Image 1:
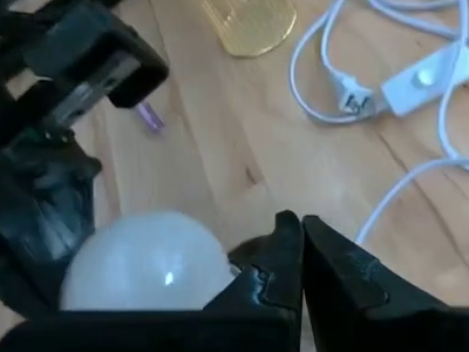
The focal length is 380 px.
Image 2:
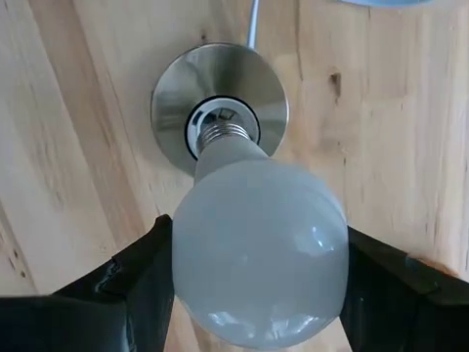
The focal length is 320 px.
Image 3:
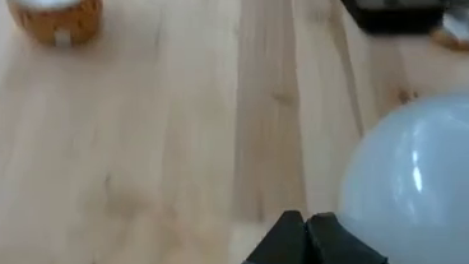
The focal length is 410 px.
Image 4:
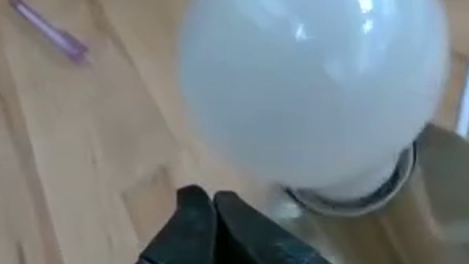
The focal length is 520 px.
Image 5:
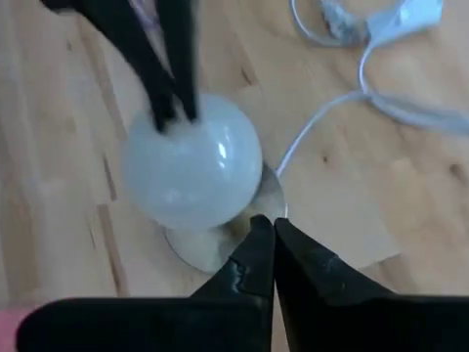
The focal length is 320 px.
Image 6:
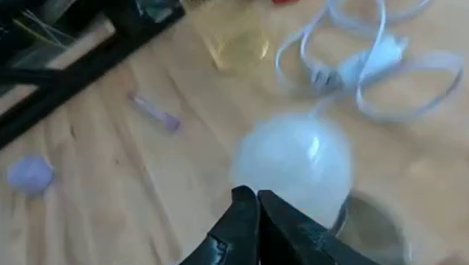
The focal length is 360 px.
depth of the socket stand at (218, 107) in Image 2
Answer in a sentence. The socket stand at (218, 107) in Image 2 has a depth from the camera of 22.5 cm.
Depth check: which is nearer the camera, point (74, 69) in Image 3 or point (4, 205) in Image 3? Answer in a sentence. Checking point (74, 69) in Image 3 against point (4, 205) in Image 3, the one with less depth is point (4, 205) in Image 3.
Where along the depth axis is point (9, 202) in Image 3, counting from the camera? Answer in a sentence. Seen from the camera, point (9, 202) in Image 3 lies at a depth of 23.3 cm.
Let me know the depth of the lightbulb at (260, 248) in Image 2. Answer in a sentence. The lightbulb at (260, 248) in Image 2 is at a depth of 8.2 cm.
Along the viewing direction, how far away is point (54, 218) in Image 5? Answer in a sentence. The depth of point (54, 218) in Image 5 is 28.0 cm.
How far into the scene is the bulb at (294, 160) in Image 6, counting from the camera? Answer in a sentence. The bulb at (294, 160) in Image 6 sits 16.7 cm from the camera.
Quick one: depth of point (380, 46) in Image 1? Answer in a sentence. The camera sees point (380, 46) in Image 1 at a depth of 28.9 cm.
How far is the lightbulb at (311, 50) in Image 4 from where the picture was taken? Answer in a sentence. From where the picture was taken, the lightbulb at (311, 50) in Image 4 is about 10.2 cm away.
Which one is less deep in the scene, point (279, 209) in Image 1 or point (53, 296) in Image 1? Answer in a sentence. Checking point (279, 209) in Image 1 against point (53, 296) in Image 1, the one with less depth is point (53, 296) in Image 1.
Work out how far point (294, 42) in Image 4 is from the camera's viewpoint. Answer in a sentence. The depth at point (294, 42) in Image 4 is 10.3 cm.
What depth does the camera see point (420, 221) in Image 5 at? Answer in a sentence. Along the camera's viewing axis, point (420, 221) in Image 5 is 23.8 cm out.
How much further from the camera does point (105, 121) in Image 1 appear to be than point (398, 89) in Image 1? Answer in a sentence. The range offset of point (105, 121) in Image 1 beyond point (398, 89) in Image 1 is 15.8 cm.
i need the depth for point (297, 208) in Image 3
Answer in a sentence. Point (297, 208) in Image 3 lies at roughly 23.6 cm from the camera.
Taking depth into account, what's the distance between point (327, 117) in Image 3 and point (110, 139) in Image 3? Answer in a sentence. Point (110, 139) in Image 3 lies at a distance from point (327, 117) in Image 3 of about 14.3 cm.
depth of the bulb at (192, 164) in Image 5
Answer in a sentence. In camera coordinates, the bulb at (192, 164) in Image 5 has a depth of 11.6 cm.
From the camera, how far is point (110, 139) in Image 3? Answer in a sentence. By my estimate, point (110, 139) in Image 3 is 26.2 cm from the camera.
